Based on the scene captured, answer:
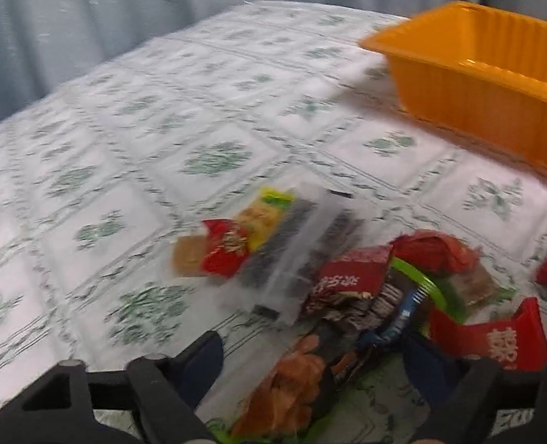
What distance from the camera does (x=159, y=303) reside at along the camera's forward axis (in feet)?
0.681

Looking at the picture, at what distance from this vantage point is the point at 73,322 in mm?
207

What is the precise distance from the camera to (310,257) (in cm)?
18.8

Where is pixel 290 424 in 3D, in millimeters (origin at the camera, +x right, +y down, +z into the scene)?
(5, 75, 131)

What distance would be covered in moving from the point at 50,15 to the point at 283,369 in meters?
0.661

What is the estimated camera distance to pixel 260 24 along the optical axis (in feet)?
1.838

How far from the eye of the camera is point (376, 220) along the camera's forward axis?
0.227 m

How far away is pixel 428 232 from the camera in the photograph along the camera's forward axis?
0.189m

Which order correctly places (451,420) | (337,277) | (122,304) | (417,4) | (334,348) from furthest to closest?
(417,4) > (122,304) > (337,277) > (334,348) > (451,420)

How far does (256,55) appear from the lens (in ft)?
1.480

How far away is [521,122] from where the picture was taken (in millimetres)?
222

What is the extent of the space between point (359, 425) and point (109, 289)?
0.162m

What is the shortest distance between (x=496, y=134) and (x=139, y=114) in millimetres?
339

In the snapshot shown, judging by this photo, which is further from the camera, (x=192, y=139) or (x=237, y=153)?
(x=192, y=139)

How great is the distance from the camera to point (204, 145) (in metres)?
0.314

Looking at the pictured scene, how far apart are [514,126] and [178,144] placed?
0.264 metres

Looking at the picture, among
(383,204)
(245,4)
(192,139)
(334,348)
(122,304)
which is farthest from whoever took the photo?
(245,4)

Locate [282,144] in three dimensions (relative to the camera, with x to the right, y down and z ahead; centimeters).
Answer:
(0.6, -6.0, 29.9)

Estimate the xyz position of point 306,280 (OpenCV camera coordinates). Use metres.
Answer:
(0.015, 0.027, 0.178)

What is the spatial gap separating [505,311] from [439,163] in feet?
0.408

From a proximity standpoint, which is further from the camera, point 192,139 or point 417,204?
point 192,139

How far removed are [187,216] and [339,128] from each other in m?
0.138

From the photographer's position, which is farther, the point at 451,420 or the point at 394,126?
the point at 394,126
